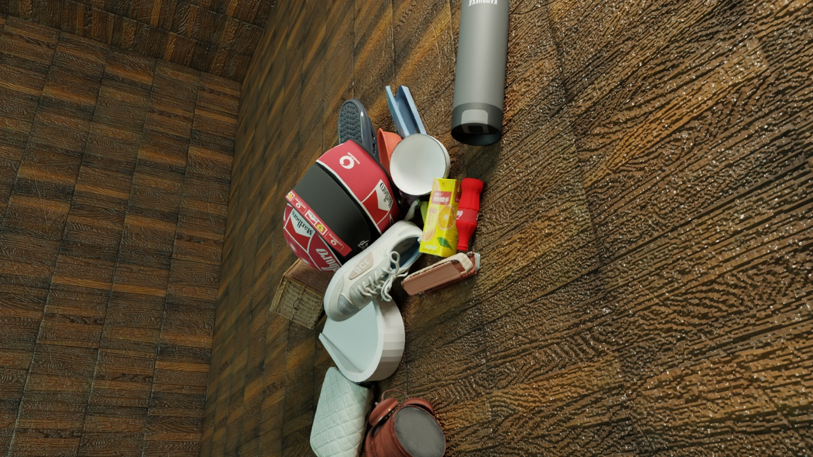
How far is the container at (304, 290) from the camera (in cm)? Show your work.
Edges: (312, 267), (290, 321)
True size across the view: about 13.5 cm
Size in pixels = sqrt((312 - 290)^2 + (321 - 267)^2) = 58 px
Focal length: about 580 px
Depth = focal length * true size / size in pixels = 580 * 13.5 / 58 = 135.0 cm
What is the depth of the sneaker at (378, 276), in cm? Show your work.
Edges: (325, 311), (422, 233)
True size across the view: about 23.3 cm
Size in pixels = sqrt((422 - 325)^2 + (311 - 233)^2) = 124 px
Depth = focal length * true size / size in pixels = 580 * 23.3 / 124 = 109.0 cm
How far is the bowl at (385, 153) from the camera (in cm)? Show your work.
Edges: (396, 133), (384, 168)
True size across the view: about 7.9 cm
Size in pixels = sqrt((396 - 384)^2 + (168 - 133)^2) = 37 px
Depth = focal length * true size / size in pixels = 580 * 7.9 / 37 = 123.8 cm
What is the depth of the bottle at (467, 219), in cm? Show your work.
Edges: (472, 178), (462, 251)
True size across the view: about 12.3 cm
Size in pixels = sqrt((472 - 462)^2 + (251 - 178)^2) = 74 px
Depth = focal length * true size / size in pixels = 580 * 12.3 / 74 = 96.4 cm
